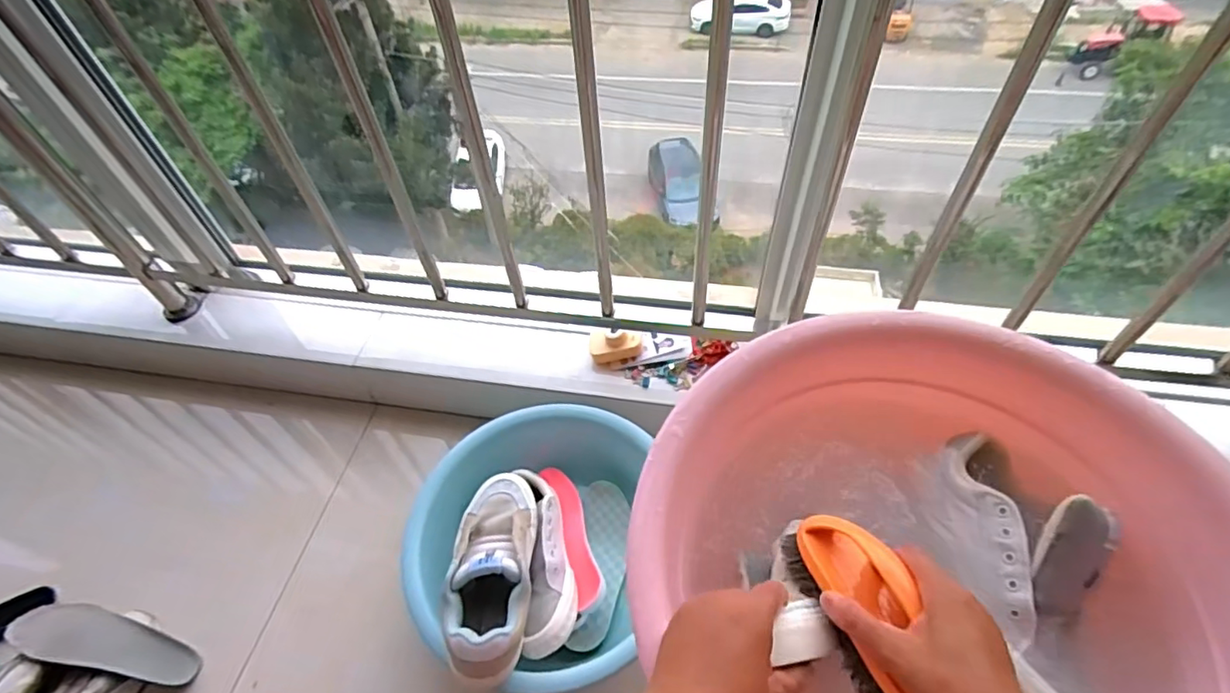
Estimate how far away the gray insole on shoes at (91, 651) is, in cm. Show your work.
Edge pixels: (4, 630), (203, 661)
True size ≈ 25.8 cm
Size in the image = √((203 − 4)² + (661 − 630)²) = 201 px
Focal length ≈ 590 px
Depth = focal length × true size / size in the image = 590 × 25.8 / 201 = 75.7 cm
